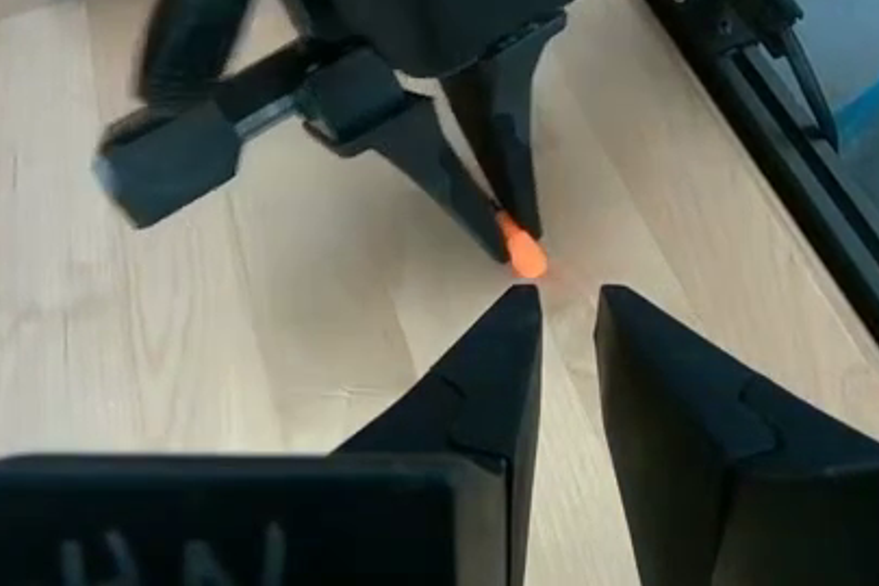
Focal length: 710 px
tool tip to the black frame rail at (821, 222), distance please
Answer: The black frame rail at (821, 222) is 175 millimeters away.
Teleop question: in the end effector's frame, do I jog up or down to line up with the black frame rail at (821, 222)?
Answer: In the end effector's frame, the vertical direction toward the black frame rail at (821, 222) is down.
